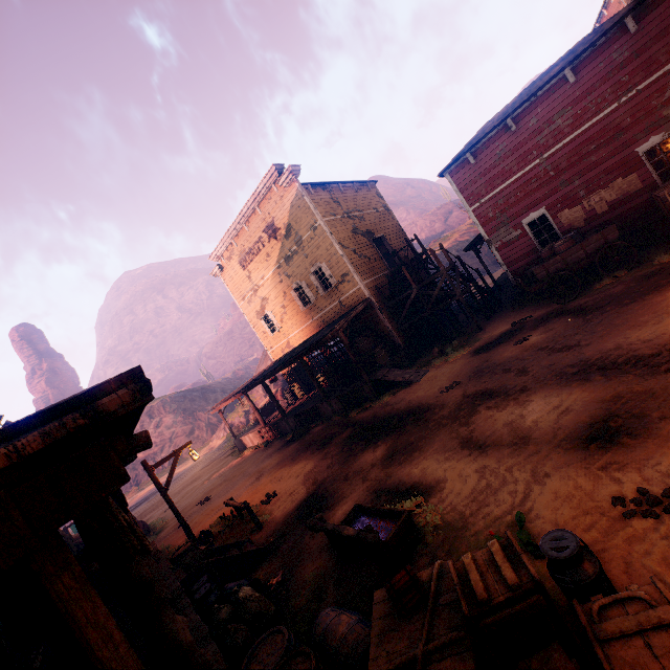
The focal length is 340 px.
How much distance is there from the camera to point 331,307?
1944 centimetres

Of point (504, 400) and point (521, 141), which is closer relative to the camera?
point (504, 400)

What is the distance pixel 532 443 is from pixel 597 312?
6.11m

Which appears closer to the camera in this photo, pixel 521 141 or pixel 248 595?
pixel 248 595

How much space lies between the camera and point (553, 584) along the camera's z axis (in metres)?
3.57

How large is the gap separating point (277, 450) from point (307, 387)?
23.2 feet

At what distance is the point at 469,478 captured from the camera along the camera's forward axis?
19.8 ft

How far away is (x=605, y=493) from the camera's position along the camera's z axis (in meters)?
4.21

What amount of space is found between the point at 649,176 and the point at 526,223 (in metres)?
3.91

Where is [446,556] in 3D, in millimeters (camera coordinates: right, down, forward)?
(1580, 3137, 4746)

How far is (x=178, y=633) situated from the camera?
3162 mm

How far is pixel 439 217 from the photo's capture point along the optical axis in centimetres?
6900

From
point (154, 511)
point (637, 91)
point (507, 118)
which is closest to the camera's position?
point (637, 91)

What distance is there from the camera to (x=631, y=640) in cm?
235

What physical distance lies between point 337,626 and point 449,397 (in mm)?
7474

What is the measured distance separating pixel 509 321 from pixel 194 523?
15638 millimetres

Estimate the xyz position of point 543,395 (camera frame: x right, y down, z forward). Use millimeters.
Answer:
(4510, 1300, 7234)

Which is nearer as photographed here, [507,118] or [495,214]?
[507,118]

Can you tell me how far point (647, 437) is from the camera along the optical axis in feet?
15.2

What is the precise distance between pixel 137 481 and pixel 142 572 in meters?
52.4

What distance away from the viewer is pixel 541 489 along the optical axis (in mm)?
4875

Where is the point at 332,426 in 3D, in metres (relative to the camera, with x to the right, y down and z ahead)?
(-0.12, 4.19, 15.34)

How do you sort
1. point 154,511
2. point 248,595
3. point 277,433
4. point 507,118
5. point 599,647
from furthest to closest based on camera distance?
point 154,511
point 277,433
point 507,118
point 248,595
point 599,647
